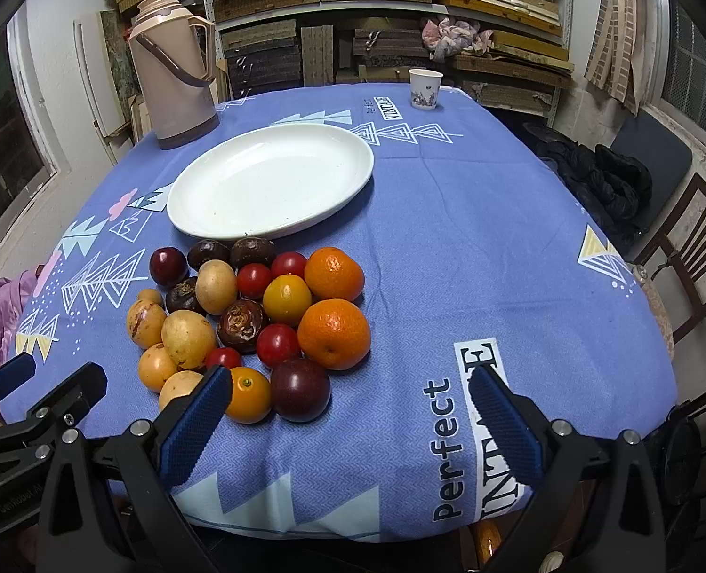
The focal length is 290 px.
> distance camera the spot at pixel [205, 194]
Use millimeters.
335 mm
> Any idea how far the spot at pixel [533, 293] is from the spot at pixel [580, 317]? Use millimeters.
55 mm
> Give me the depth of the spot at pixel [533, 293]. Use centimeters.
22.8 cm
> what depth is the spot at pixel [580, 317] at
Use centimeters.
20.7 cm
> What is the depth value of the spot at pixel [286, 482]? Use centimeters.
14.6 cm
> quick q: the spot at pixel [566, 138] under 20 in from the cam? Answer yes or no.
no
